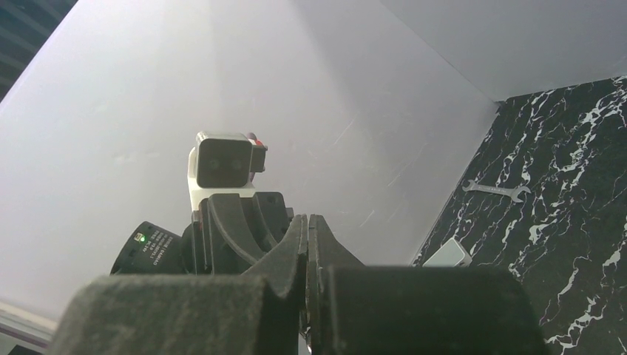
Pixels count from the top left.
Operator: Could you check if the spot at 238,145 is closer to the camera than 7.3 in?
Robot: No
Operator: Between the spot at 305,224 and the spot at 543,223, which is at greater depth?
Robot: spot at 543,223
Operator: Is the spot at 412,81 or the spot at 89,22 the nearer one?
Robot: spot at 89,22
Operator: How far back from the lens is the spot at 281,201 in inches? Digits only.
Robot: 9.7
